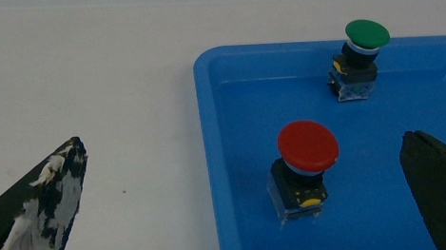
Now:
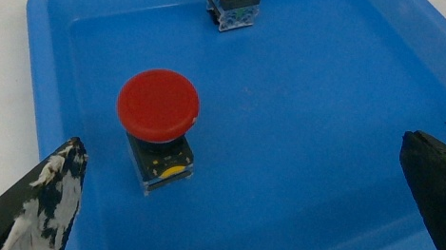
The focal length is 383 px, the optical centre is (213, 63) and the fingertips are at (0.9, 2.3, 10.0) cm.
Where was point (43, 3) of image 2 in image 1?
[205, 67]
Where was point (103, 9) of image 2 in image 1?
[245, 75]
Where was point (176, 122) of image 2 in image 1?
[322, 159]
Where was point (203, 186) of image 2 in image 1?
[328, 225]
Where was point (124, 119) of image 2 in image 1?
[283, 151]
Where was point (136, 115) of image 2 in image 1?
[293, 149]
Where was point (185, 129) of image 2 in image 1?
[327, 167]
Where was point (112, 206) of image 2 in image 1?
[256, 228]
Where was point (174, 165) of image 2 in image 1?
[312, 198]
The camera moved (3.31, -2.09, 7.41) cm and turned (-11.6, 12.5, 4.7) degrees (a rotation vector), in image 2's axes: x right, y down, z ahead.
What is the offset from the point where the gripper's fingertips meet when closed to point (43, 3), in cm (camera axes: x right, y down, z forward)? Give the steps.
Same point in image 1: (205, 67)
Lens distortion: small
Without the rotation = (205, 67) rotated by (11.6, -12.5, -4.7) degrees = (116, -8)
Shift in x = 116 − 43 = 73 px
Pixels from centre = 116 − 213 = -97 px
Depth = (focal length × move right − pixels from centre × move ahead) ÷ shift = (383 × 3.31 − (-97) × 7.41) ÷ 73 = (1267.73 − (-718.77)) ÷ 73 = 1986.5 ÷ 73 = 27.2 cm
Right of the camera = (x − centre x) × depth ÷ focal length = (43 − 213) × 27.2 ÷ 383 = -12.1 cm
Down from the camera = (y − centre y) × depth ÷ focal length = (3 − 63) × 27.2 ÷ 383 = -4.3 cm
From the fingertips = (right, down, depth) − fingertips = (-12.1, -4.3, 27.2) − (0.9, 2.3, 10.0) = (-13.0, -6.6, 17.2) cm
Is that point where the fingertips would close? no
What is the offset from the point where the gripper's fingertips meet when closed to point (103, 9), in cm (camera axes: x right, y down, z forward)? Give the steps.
Same point in image 1: (245, 75)
Lens distortion: small
Without the rotation = (245, 75) rotated by (11.6, -12.5, -4.7) degrees = (158, -3)
Shift in x = 158 − 103 = 55 px
Pixels from centre = 158 − 213 = -55 px
Depth = (focal length × move right − pixels from centre × move ahead) ÷ shift = (383 × 3.31 − (-55) × 7.41) ÷ 55 = (1267.73 − (-407.55)) ÷ 55 = 1675.28 ÷ 55 = 30.5 cm
Right of the camera = (x − centre x) × depth ÷ focal length = (103 − 213) × 30.5 ÷ 383 = -8.8 cm
Down from the camera = (y − centre y) × depth ÷ focal length = (9 − 63) × 30.5 ÷ 383 = -4.3 cm
From the fingertips = (right, down, depth) − fingertips = (-8.8, -4.3, 30.5) − (0.9, 2.3, 10.0) = (-9.7, -6.6, 20.5) cm
Is that point where the fingertips would close? no
